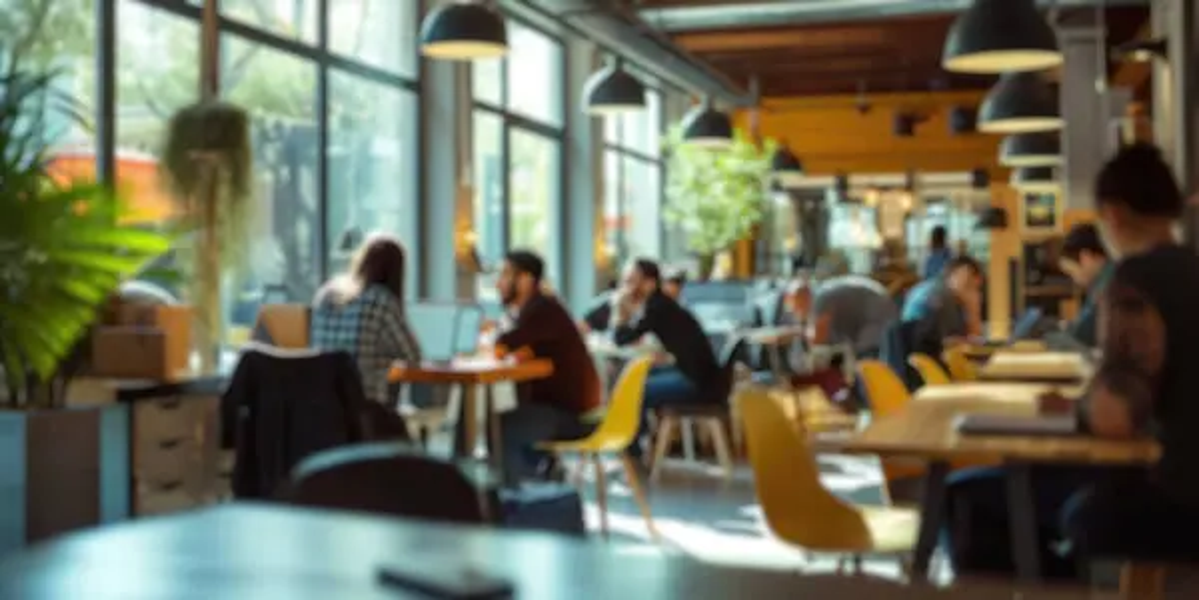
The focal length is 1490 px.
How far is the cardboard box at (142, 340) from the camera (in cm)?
573.4
